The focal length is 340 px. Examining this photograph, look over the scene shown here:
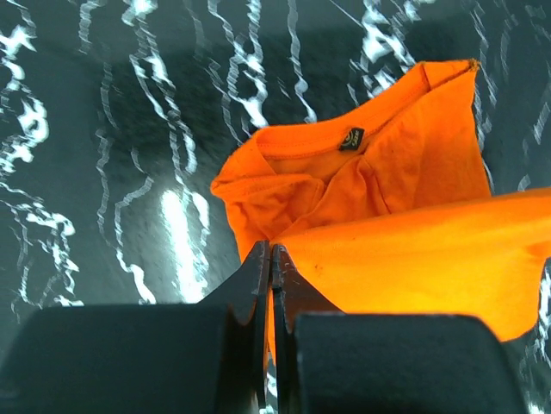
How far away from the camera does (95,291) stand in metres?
0.254

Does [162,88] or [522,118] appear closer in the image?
[162,88]

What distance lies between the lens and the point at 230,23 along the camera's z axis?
226mm

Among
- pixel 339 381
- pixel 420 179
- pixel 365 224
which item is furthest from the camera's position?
pixel 420 179

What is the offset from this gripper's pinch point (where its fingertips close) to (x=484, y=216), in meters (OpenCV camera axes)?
(0.107, -0.016, 0.019)

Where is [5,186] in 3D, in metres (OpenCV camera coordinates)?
(-0.189, -0.016, 0.232)

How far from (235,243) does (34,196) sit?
14.6 cm

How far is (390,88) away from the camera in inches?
9.36

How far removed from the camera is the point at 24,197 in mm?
234

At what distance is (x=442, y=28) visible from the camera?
0.241 meters

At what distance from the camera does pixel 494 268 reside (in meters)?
0.199

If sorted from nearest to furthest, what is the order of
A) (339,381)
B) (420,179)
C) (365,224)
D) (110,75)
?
(339,381)
(365,224)
(110,75)
(420,179)

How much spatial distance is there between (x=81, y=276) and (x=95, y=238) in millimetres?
32

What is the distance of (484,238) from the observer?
0.173 m

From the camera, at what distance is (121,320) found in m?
0.033

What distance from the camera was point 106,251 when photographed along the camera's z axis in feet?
0.815

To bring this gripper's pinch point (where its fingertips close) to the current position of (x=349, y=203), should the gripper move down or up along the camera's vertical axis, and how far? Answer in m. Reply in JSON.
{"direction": "up", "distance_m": 0.024}

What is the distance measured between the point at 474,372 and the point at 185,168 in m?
0.233

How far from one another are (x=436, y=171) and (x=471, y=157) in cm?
2.9

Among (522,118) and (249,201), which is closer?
(249,201)

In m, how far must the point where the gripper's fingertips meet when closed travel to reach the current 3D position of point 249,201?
0.090

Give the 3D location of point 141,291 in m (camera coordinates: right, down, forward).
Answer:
(-0.104, 0.063, 0.258)

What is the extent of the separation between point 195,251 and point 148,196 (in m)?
0.054

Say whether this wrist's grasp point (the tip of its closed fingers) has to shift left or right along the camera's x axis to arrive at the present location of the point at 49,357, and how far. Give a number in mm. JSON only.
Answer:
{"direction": "left", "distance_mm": 19}

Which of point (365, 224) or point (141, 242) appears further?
point (141, 242)

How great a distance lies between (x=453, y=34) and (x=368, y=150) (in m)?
0.108

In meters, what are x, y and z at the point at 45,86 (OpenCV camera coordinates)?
(-0.155, -0.082, 0.221)
